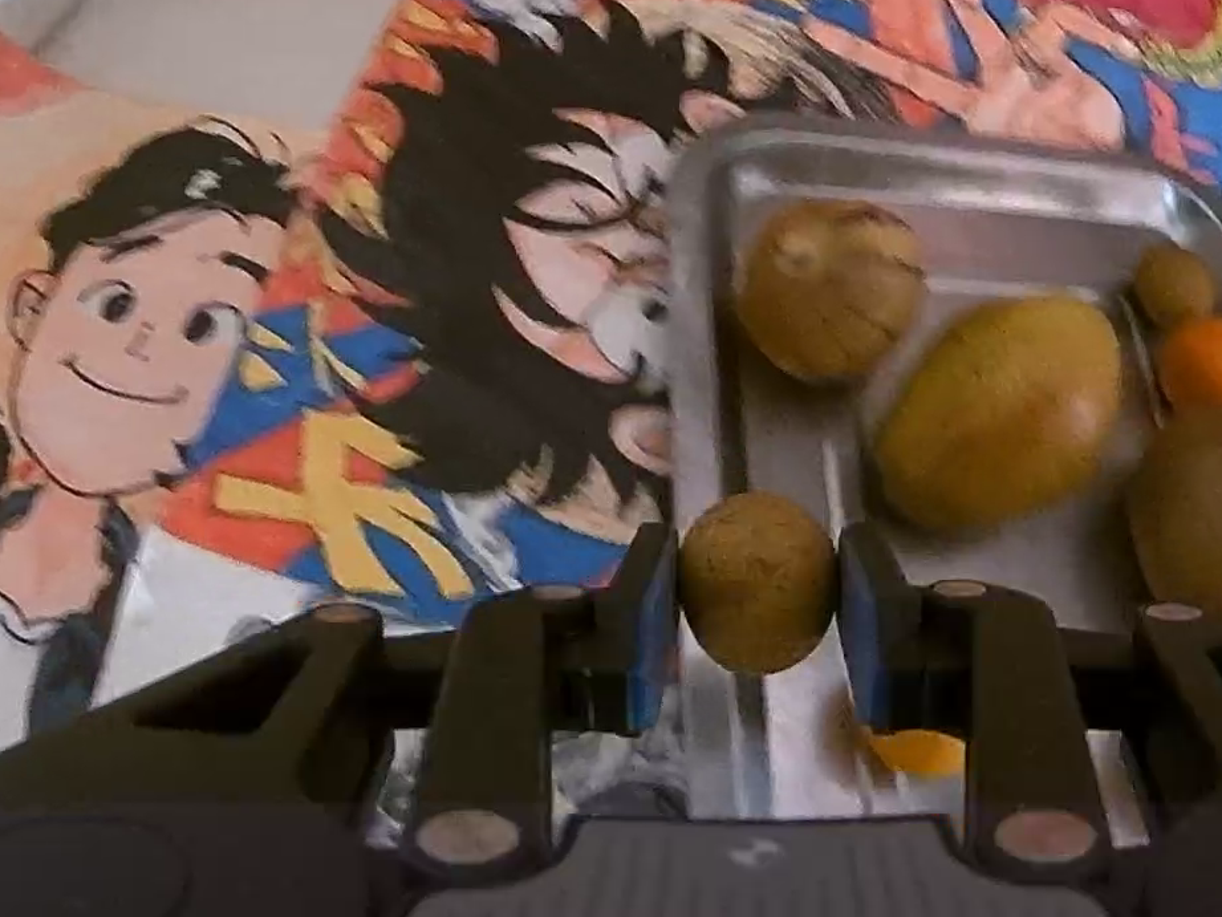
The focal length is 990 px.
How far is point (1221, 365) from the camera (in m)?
0.27
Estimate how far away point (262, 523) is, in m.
0.20
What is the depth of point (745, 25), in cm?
33.2
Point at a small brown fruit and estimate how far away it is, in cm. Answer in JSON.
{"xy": [755, 581], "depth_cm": 13.5}
